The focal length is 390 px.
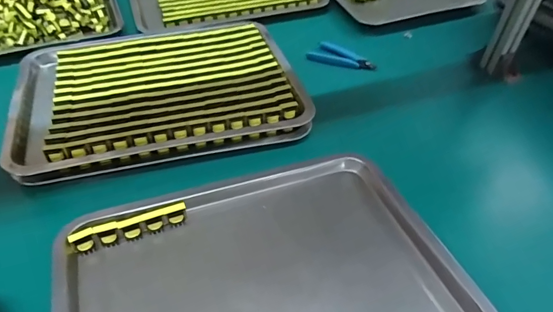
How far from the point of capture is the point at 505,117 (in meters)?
0.756

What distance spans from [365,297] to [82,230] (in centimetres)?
29.7

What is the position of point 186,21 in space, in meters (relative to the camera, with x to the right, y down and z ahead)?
(-0.174, -0.255, 0.772)

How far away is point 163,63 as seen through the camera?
1.987 feet

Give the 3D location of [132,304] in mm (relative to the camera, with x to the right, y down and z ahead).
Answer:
(-141, 145, 368)

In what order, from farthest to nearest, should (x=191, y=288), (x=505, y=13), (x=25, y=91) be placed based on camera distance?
(x=505, y=13)
(x=25, y=91)
(x=191, y=288)

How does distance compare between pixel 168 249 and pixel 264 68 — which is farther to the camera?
pixel 264 68

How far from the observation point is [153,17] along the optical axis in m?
0.782

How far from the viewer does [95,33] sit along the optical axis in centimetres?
73.4

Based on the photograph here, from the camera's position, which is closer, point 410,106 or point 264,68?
point 264,68

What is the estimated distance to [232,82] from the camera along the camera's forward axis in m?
0.577

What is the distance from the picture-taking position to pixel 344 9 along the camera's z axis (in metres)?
0.814

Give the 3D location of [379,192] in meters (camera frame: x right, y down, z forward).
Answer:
(0.122, 0.044, 0.472)

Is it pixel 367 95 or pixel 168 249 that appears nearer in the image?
pixel 168 249

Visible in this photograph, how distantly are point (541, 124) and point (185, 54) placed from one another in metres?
0.642

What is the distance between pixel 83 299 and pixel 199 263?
116 mm

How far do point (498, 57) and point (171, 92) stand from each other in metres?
0.522

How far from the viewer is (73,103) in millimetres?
525

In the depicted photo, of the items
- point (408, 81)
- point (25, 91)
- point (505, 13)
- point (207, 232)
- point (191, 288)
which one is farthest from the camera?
point (408, 81)

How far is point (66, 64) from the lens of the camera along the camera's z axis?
59.8 cm

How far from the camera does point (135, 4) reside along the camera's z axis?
2.679 feet

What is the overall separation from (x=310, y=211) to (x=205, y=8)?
0.537 meters

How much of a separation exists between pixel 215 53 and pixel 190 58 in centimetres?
4.0
